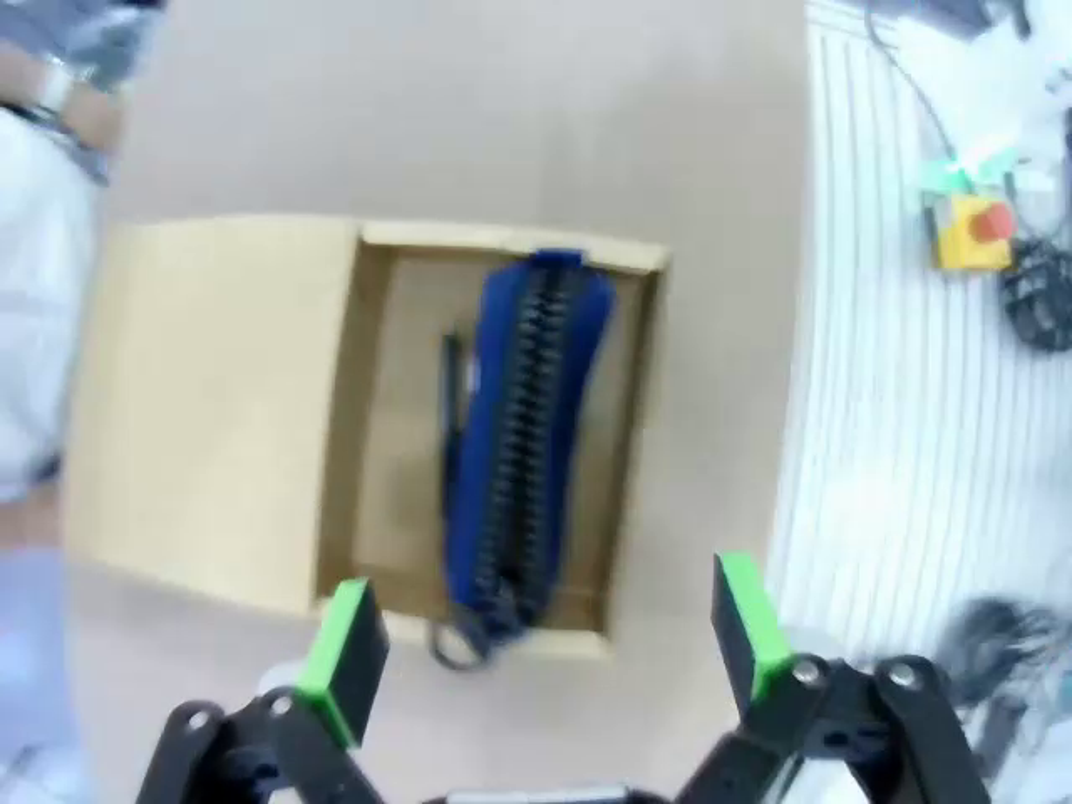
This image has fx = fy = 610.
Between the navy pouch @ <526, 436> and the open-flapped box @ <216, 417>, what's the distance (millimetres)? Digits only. 193
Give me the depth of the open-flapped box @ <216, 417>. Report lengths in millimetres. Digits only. 337
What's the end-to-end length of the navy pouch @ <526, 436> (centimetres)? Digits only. 21.9
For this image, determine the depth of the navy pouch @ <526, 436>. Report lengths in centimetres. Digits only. 31.1
